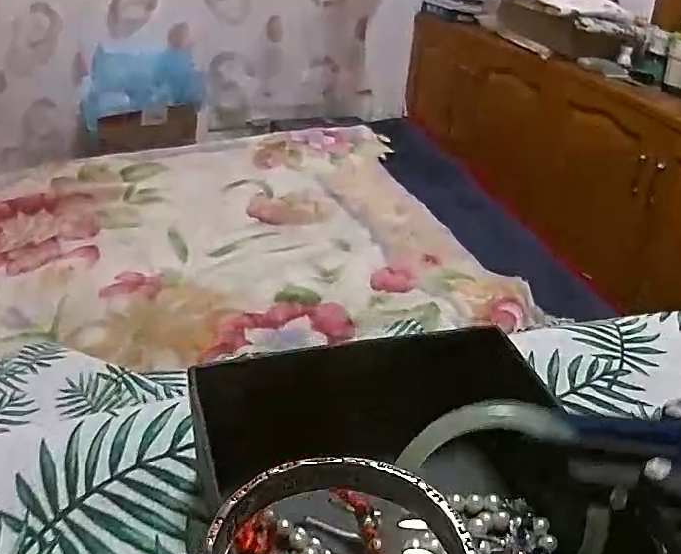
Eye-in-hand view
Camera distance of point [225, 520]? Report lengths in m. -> I'd estimate 0.119 m.
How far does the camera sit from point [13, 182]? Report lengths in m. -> Its depth is about 1.125 m.
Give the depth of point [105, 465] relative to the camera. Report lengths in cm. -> Depth: 23.3 cm.
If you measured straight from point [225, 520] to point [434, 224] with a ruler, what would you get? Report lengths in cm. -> Around 101.1 cm.
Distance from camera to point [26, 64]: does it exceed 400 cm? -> no
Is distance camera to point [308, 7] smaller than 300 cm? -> yes
